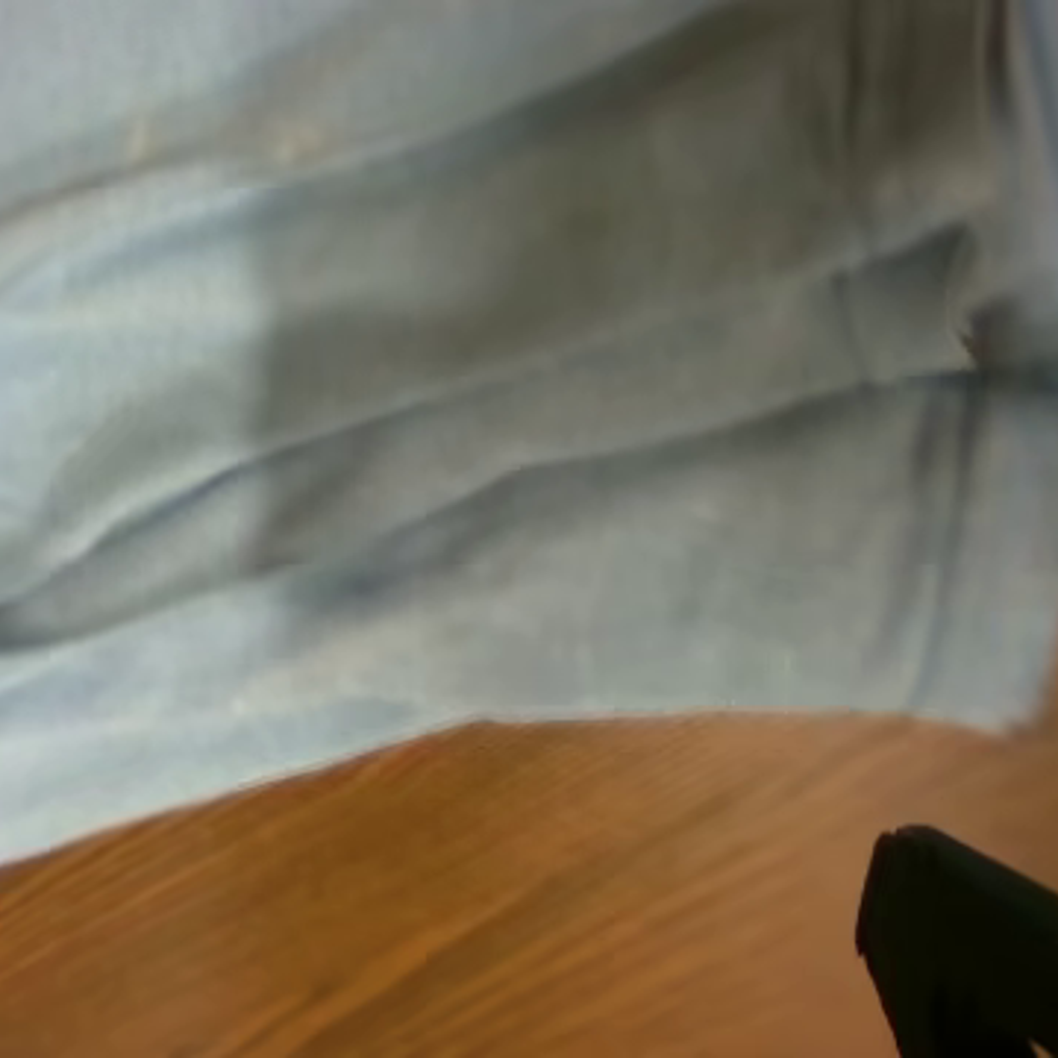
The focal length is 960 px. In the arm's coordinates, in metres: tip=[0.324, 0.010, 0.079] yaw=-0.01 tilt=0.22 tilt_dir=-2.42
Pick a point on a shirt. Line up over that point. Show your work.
Shirt: pixel (365, 442)
Spot straight below the gripper: (502, 455)
Offset right in the picture: about -0.025 m
Offset up in the picture: about 0.000 m
Picture right, in the arm's axes = (cos(yaw), sin(yaw)) = (cos(-0.01), sin(-0.01)) = (1.000, -0.010)
Picture up, in the arm's axes = (-sin(yaw), cos(yaw)) = (0.010, 1.000)
Move = offset right * picture right + offset up * picture up = -0.025 * (1.000, -0.010) + 0.000 * (0.010, 1.000) = (-0.025, 0.000) m
New position = tip + move = (0.324, 0.010) + (-0.025, 0.000) = (0.299, 0.010) m
Length of the move = sqrt((-0.025)^2 + 0.000^2) = 0.025 m
Lined up to begin with (within 0.02 m)? 0.025 >= 0.02, so no
